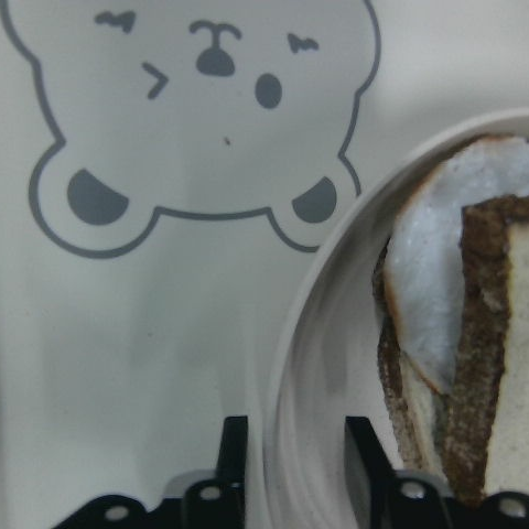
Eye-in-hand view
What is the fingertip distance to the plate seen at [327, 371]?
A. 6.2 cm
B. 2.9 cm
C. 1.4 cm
B. 2.9 cm

